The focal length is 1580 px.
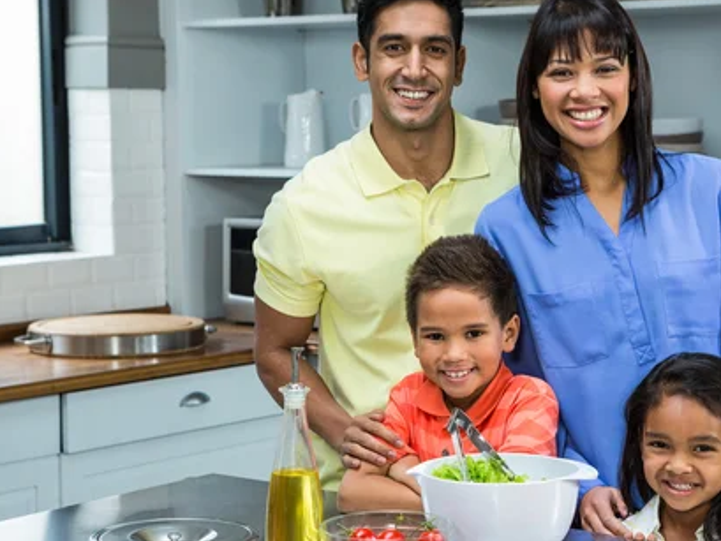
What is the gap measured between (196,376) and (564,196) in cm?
196

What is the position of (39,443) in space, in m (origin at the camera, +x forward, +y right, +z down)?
(3.82, -0.78, 0.42)

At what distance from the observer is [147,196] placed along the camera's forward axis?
4.86 m

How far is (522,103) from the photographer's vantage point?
2426 mm

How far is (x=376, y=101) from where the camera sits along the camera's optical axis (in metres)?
2.72

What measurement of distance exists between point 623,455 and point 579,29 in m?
0.65

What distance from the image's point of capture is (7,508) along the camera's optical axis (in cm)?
378

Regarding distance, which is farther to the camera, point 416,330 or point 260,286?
point 260,286

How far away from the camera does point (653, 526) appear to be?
2311 millimetres

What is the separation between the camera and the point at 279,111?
5.07 meters

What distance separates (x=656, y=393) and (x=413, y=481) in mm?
382

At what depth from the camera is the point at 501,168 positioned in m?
2.79

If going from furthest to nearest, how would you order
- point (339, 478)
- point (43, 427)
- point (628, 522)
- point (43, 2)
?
point (43, 2), point (43, 427), point (339, 478), point (628, 522)

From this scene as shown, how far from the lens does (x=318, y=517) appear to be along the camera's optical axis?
195 cm

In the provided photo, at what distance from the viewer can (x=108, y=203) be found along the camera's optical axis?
4746 millimetres

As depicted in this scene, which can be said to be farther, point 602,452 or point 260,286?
point 260,286

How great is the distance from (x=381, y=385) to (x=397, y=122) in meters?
0.46

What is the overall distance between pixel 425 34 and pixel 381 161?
0.25 m

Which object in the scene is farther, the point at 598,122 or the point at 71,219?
the point at 71,219

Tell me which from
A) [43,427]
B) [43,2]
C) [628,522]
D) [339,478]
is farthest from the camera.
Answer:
[43,2]

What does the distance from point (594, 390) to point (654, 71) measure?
2185mm

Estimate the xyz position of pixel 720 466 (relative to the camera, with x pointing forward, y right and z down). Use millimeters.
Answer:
(2294, 526, 286)

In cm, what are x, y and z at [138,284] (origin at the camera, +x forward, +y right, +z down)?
(485, -68, 4)
